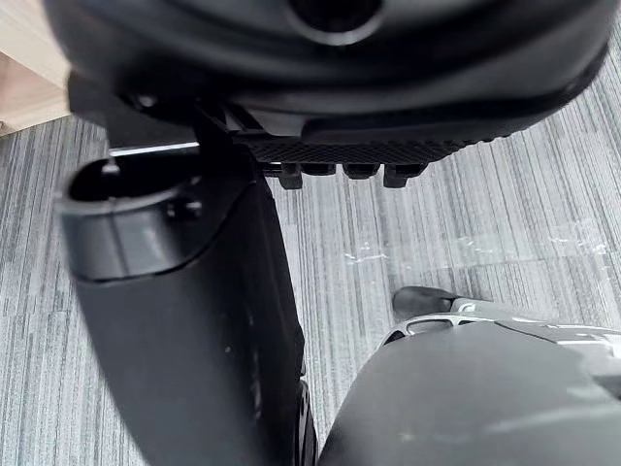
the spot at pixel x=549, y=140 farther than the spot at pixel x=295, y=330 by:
45 centimeters
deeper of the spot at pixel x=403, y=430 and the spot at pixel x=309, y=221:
the spot at pixel x=309, y=221
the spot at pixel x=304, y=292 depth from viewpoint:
62 centimeters
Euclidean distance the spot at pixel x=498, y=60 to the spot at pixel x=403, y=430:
10 centimeters
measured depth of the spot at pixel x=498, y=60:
5 centimeters
